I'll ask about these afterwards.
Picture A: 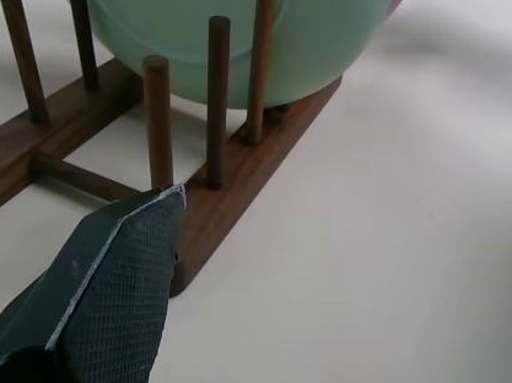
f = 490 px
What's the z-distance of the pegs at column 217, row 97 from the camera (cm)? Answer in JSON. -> {"result_cm": 18.4}
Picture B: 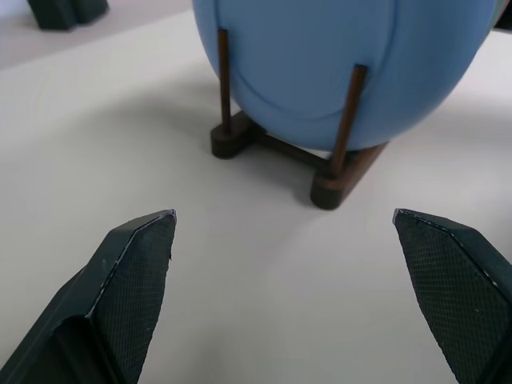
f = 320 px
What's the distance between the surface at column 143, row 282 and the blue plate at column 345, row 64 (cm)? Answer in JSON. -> {"result_cm": 15.1}
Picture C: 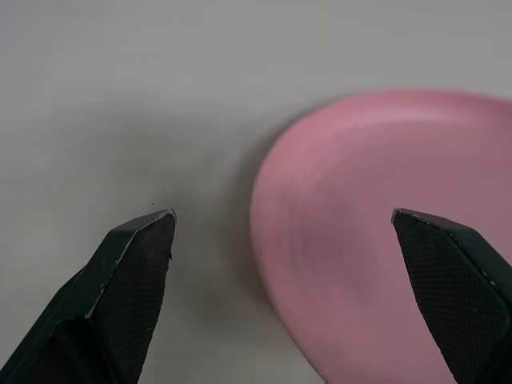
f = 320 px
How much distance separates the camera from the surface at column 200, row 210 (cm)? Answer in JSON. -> {"result_cm": 15.6}
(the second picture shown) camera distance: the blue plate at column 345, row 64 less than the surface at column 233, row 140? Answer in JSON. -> {"result": true}
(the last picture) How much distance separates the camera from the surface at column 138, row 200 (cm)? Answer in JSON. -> {"result_cm": 15.7}
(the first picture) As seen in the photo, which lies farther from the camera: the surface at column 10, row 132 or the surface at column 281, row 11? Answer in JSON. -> {"result": "surface at column 10, row 132"}
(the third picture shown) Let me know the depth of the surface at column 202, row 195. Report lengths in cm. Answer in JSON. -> {"result_cm": 16.1}
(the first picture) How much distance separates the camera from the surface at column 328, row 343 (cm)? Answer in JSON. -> {"result_cm": 18.4}
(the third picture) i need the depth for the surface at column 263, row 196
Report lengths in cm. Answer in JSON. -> {"result_cm": 15.4}
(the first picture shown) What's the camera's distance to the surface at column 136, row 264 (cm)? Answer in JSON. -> {"result_cm": 7.9}
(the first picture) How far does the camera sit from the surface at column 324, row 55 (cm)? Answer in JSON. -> {"result_cm": 21.0}
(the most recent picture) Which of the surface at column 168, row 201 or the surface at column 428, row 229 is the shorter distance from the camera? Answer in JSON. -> {"result": "surface at column 428, row 229"}
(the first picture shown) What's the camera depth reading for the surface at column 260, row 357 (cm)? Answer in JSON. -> {"result_cm": 17.8}
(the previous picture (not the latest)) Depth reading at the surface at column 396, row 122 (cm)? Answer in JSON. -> {"result_cm": 18.3}
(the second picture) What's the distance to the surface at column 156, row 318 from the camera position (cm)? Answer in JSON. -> {"result_cm": 8.3}
